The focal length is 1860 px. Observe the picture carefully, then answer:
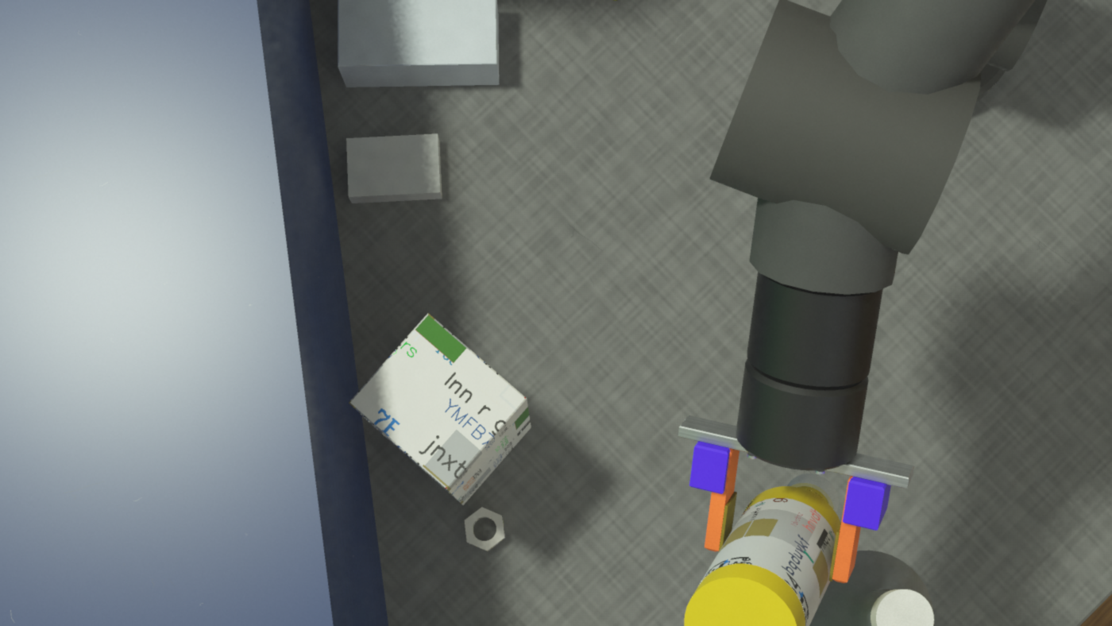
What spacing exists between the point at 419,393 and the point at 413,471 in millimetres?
193

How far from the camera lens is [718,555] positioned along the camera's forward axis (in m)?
0.914

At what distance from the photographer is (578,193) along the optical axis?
4.275 feet

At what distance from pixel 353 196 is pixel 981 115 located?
44.6 cm

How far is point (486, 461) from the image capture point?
3.851ft

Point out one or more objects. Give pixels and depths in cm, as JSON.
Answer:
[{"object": "bottle", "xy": [772, 560], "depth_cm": 88.9}, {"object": "box", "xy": [444, 408], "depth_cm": 109.0}]

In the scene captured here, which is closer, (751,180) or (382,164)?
(751,180)

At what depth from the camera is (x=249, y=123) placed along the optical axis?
39.03 inches

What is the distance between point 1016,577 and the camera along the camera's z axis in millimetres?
1263

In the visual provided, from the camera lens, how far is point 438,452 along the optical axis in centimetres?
108.6

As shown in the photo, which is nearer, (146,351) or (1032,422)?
(146,351)

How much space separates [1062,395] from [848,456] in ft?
1.411

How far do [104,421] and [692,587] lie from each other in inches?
18.10

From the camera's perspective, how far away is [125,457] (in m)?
0.964

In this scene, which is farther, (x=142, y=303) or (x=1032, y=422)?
(x=1032, y=422)

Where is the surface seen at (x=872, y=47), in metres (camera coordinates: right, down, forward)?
(0.140, -0.118, 0.821)

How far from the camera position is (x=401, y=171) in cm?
128.4

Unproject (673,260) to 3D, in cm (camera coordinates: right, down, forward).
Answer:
(8.2, -3.6, 129.6)
